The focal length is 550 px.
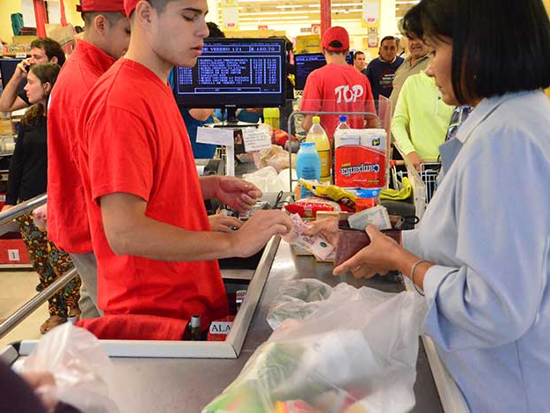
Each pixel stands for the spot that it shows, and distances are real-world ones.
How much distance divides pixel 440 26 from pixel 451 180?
300 mm

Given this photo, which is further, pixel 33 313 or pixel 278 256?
pixel 33 313

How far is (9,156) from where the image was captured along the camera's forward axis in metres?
5.64

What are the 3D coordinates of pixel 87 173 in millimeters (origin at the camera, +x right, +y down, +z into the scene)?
(-491, -88, 1440)

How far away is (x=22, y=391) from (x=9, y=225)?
599 centimetres

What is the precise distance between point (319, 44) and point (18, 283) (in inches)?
250

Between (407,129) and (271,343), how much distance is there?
3.17 metres

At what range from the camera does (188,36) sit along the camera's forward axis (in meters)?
1.43

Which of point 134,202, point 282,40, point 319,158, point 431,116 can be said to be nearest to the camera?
point 134,202

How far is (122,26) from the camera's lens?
2.21 meters

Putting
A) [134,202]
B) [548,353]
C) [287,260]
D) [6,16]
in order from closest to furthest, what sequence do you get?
1. [548,353]
2. [134,202]
3. [287,260]
4. [6,16]

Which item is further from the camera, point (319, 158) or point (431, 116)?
point (431, 116)

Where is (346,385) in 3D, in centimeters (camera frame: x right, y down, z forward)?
(12, 31, 95)

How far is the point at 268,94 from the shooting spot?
311 cm

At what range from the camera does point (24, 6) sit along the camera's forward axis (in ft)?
26.9

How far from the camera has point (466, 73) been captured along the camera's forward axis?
1.04 meters

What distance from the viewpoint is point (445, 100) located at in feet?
3.84

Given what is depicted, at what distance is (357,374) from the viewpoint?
38.2 inches

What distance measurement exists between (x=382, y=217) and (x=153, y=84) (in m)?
0.73

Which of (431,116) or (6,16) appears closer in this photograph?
(431,116)

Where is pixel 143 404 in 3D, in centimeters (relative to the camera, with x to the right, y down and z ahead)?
(-25, 39, 107)

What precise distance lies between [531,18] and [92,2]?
1.65 metres

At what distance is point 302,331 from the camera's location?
109cm
